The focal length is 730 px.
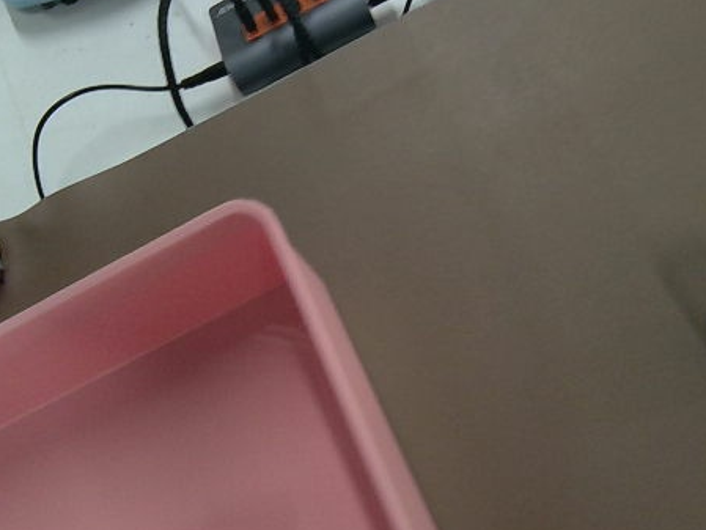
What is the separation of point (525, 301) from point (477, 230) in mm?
37

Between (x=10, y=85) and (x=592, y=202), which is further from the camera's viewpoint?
(x=10, y=85)

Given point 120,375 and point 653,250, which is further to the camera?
point 120,375

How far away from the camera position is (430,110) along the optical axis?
337mm

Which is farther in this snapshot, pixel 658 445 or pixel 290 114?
pixel 290 114

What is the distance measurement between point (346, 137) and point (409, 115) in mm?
31

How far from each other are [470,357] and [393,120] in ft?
0.374

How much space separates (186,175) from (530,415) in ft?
0.636

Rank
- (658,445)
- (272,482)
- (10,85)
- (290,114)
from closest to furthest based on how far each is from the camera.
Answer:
1. (658,445)
2. (272,482)
3. (290,114)
4. (10,85)

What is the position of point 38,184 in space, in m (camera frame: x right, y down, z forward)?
(-0.205, -0.052, 0.463)

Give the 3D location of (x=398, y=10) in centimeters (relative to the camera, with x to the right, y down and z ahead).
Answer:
(2.8, -15.8, 44.5)

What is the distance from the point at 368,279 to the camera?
0.331m

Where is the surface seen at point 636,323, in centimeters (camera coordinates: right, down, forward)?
(11.7, 2.4, 31.0)

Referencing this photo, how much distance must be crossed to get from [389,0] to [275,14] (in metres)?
0.071

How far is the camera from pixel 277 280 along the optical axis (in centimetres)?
33.0

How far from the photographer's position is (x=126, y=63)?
0.489 m

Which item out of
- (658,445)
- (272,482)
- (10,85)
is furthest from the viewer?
(10,85)

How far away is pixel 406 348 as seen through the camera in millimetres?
324

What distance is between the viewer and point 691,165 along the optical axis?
0.315m

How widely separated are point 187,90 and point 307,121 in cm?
16.2

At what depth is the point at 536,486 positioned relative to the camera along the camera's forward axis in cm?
30.8

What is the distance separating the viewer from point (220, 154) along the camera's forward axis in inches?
13.85

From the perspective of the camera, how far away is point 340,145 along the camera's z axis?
342 mm
